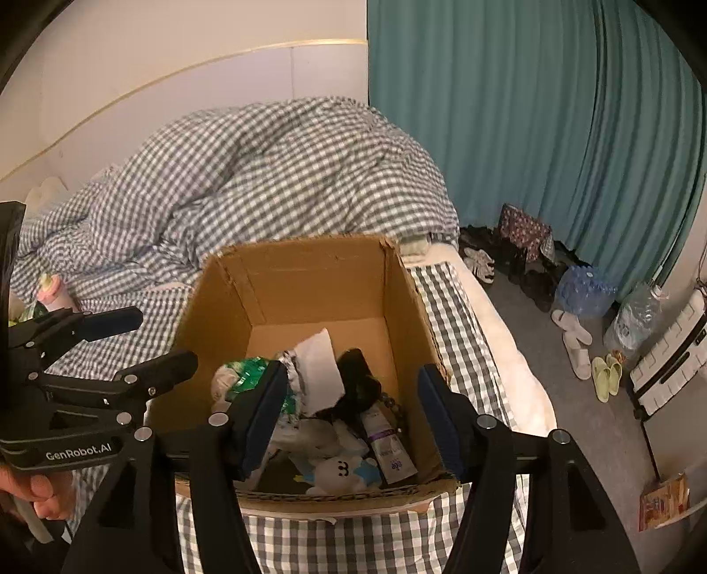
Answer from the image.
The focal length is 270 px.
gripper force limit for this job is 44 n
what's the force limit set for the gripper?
44 n
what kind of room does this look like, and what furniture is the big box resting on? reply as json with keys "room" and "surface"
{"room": "bedroom", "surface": "bed"}
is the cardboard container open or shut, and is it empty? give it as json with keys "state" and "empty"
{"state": "open", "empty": false}
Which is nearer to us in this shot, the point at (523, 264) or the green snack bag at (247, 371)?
The green snack bag at (247, 371)
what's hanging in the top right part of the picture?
a teal curtain
